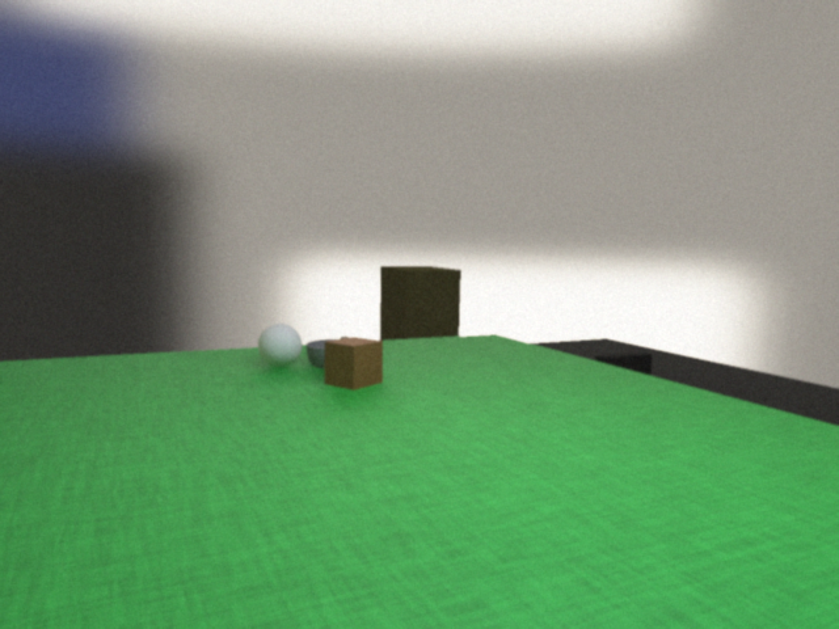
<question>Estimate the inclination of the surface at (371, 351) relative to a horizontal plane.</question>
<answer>90 degrees</answer>
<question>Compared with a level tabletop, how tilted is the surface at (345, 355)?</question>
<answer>90 degrees</answer>
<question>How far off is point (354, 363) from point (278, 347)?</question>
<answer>17 cm</answer>
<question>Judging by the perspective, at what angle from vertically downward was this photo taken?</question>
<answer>83 degrees</answer>
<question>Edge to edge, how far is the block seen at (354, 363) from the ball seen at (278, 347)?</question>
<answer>10 cm</answer>
